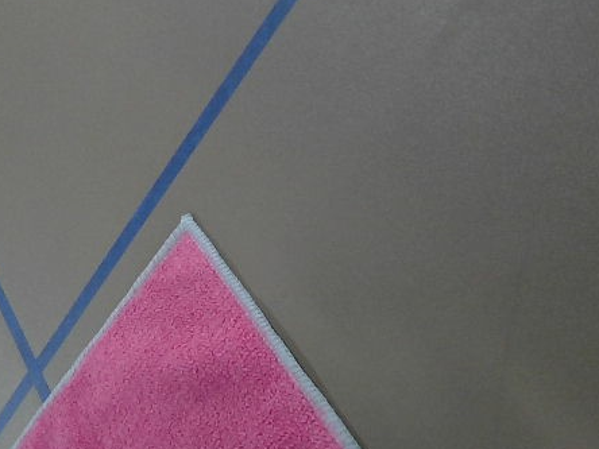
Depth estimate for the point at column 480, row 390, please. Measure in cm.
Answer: That's 21.8 centimeters.
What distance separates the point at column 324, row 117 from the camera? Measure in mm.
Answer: Maybe 276 millimeters.
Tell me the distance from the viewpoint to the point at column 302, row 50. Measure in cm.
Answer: That's 28.9 centimeters.
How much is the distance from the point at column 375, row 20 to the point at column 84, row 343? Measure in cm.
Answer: I'd say 23.1 centimeters.
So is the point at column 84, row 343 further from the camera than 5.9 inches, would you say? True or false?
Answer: True.
